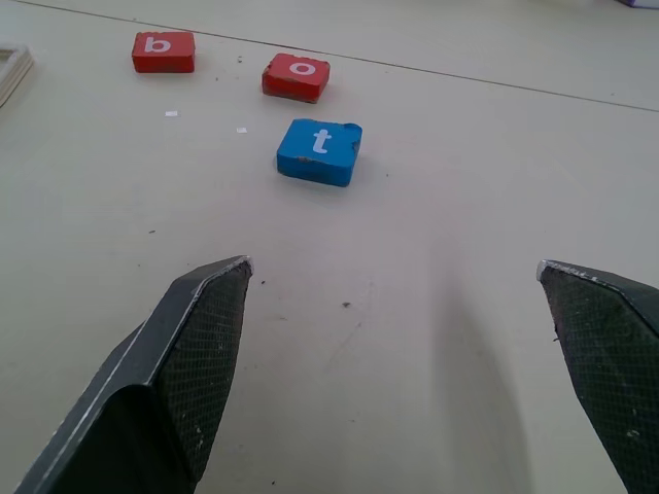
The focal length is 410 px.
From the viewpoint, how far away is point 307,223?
0.144m

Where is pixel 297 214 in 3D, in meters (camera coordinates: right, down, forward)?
(-0.010, -0.011, 0.146)

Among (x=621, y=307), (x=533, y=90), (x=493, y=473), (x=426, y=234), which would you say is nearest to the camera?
(x=621, y=307)

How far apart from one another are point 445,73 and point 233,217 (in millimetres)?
172

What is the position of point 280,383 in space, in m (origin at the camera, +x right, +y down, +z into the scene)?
(-0.011, 0.034, 0.102)

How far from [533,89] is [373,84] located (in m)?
0.101

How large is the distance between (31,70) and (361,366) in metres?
0.204

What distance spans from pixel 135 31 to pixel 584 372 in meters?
0.264

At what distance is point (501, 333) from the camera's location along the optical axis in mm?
122

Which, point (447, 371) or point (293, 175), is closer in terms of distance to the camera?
point (447, 371)

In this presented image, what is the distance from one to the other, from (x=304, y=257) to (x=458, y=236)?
58 mm

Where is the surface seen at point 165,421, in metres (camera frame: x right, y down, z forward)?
(-0.024, 0.026, 0.060)

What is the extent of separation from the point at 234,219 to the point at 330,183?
4.2 centimetres

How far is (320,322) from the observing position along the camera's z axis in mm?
117

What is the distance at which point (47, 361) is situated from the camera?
97 millimetres

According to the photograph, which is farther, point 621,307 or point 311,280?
point 311,280

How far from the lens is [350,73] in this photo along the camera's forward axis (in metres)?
0.225

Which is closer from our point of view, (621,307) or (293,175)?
(621,307)

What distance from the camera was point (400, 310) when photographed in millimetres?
124

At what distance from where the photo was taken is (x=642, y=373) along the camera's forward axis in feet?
0.219

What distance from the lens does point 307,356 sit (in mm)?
109

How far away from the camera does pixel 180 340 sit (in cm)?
6.4

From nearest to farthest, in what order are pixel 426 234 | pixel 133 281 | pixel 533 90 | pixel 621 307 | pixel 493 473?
1. pixel 621 307
2. pixel 493 473
3. pixel 133 281
4. pixel 426 234
5. pixel 533 90
